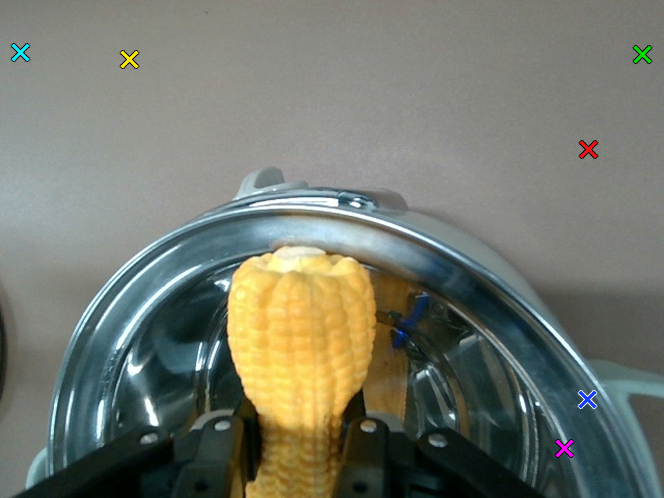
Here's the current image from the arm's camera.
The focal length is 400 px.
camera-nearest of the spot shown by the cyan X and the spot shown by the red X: the spot shown by the red X
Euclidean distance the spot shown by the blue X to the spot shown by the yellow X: 37.2 cm
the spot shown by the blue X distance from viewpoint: 11.5 cm
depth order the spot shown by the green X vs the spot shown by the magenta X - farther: the spot shown by the green X
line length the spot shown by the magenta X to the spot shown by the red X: 17.6 cm
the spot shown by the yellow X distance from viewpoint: 32.1 cm
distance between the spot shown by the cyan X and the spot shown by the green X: 47.4 cm
